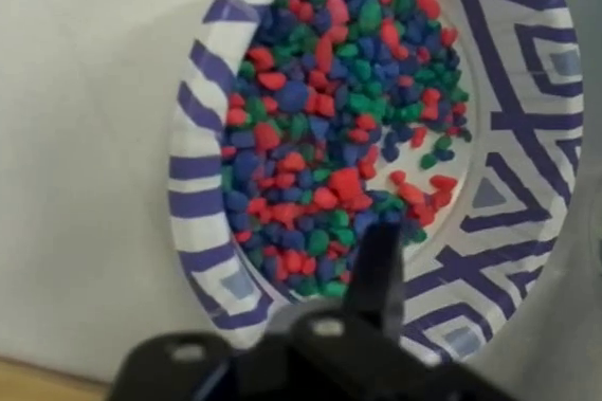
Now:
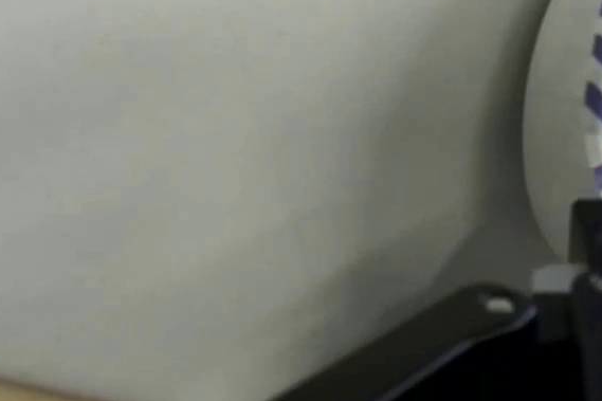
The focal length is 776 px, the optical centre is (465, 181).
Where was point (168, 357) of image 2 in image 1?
[44, 321]
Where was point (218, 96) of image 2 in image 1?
[74, 117]
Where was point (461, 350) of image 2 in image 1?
on the gripper
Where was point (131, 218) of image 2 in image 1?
[3, 211]
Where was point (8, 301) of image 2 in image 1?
out of view
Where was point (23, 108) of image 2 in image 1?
out of view
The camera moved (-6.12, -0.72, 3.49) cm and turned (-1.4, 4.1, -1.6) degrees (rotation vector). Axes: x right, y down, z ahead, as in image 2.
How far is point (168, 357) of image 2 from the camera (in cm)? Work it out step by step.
Match in image 1: (44, 321)
Lens distortion: small
Without the rotation = (44, 321) rotated by (1.4, -4.1, 1.6) degrees = (-33, 294)
Parallax in x = -33 - 168 = -201 px
Pixels from centre = -33 - 465 = -498 px
Depth = (focal length * move right - pixels from centre * move ahead) / parallax = (776 * (-6.12) - (-498) * 3.49) / (-201) = (-4749.12 - (-1738.02)) / (-201) = -3011.1 / (-201) = 15.0 cm
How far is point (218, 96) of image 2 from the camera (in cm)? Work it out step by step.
Match in image 1: (74, 117)
Lens distortion: small
Without the rotation = (74, 117) rotated by (1.4, -4.1, 1.6) degrees = (3, 83)
Parallax in x = 3 - 218 = -215 px
Pixels from centre = 3 - 465 = -462 px
Depth = (focal length * move right - pixels from centre * move ahead) / parallax = (776 * (-6.12) - (-462) * 3.49) / (-215) = (-4749.12 - (-1612.38)) / (-215) = -3136.74 / (-215) = 14.6 cm
